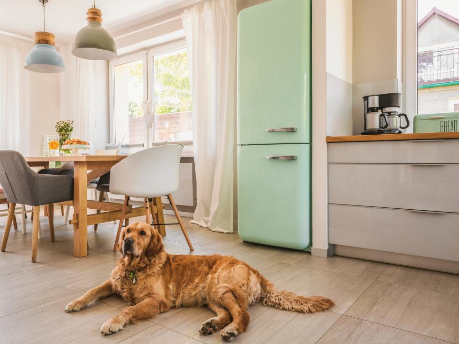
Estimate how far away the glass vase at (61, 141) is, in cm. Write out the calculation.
Opposite edges: (64, 131), (64, 155)
Physical span ≈ 22.6 cm
Span in pixels = 155 − 131 = 24 px
Focal length ≈ 340 px
Distance = focal length × physical span ÷ span in pixels = 340 × 22.6 ÷ 24 = 320.2 cm
